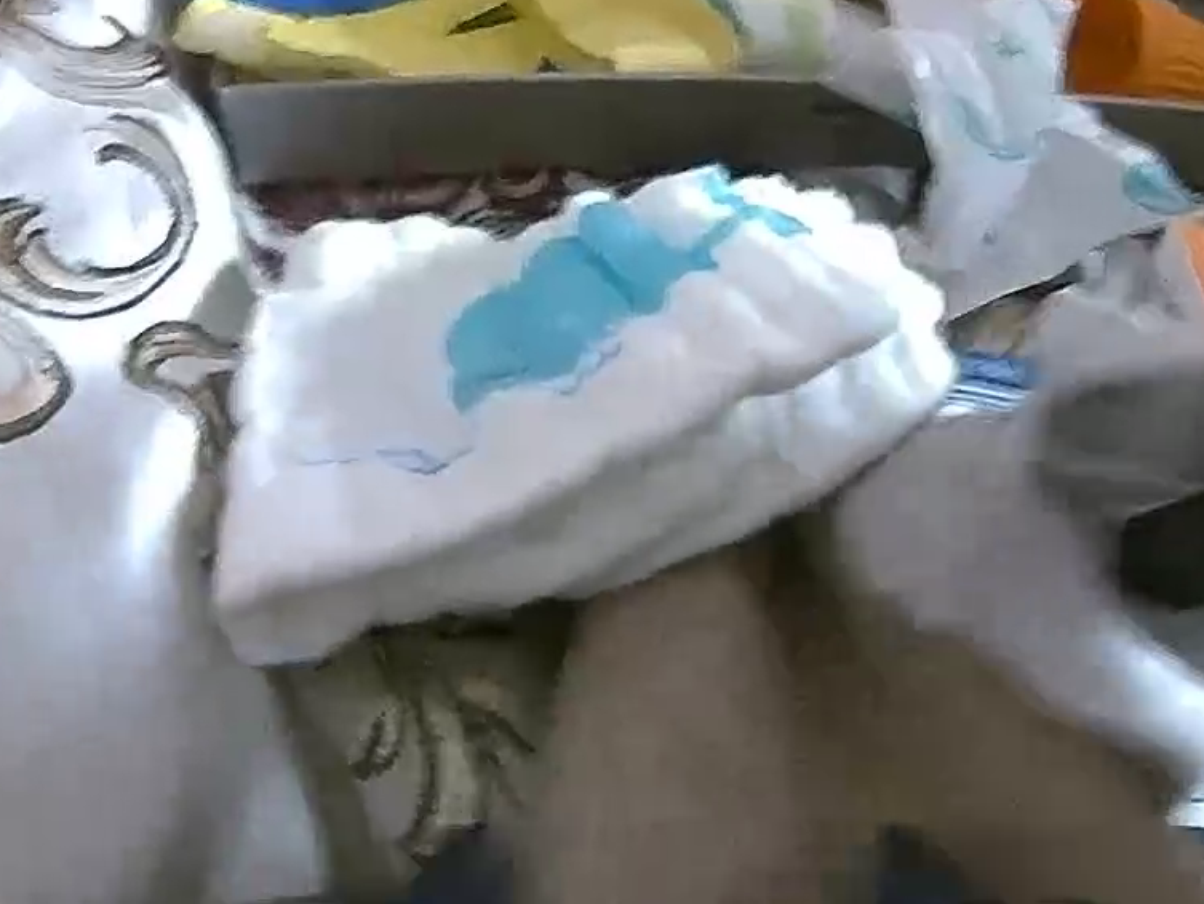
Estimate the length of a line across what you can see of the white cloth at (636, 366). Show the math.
Real size ≈ 11.2 cm
Edge pixels: (231, 462), (937, 295)
Size in pixels = √((937 - 231)² + (462 - 295)²) = 725 px
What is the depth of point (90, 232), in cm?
21.5
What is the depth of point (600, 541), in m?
0.166
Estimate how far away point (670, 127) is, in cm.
29.8
